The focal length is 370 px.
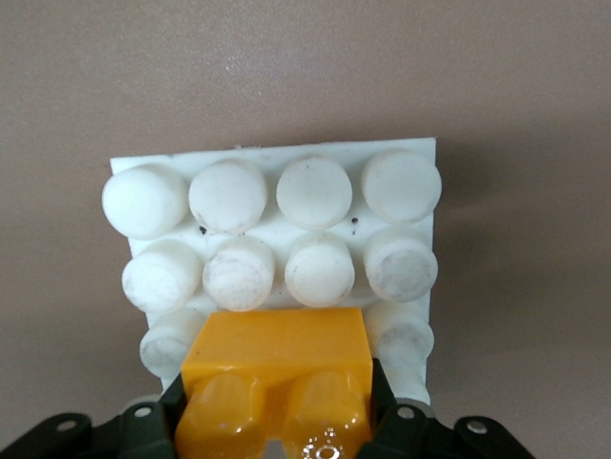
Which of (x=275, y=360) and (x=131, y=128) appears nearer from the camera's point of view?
(x=275, y=360)

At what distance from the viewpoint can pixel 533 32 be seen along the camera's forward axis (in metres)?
0.137

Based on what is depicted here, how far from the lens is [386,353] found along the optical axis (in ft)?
0.500

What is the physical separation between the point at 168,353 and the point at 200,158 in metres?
0.081

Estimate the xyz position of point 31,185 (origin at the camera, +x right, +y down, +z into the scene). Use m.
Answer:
(-0.118, -0.020, 0.156)

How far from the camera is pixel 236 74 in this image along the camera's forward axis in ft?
0.467

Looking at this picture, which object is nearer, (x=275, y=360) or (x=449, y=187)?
(x=275, y=360)

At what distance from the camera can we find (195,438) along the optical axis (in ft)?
0.336

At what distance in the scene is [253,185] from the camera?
0.451 feet

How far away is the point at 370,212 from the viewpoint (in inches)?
5.91

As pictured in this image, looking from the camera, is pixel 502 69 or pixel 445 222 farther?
pixel 445 222

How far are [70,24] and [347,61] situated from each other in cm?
10.4

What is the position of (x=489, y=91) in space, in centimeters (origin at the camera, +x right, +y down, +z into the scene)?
(7.1, -5.6, 14.4)

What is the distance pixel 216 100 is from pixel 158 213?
50mm

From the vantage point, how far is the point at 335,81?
5.63 inches

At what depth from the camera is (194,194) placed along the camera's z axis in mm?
137

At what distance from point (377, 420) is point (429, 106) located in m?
0.117

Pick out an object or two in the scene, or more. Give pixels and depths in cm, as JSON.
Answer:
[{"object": "white square studded plastic plate", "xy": [276, 206], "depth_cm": 14.9}]
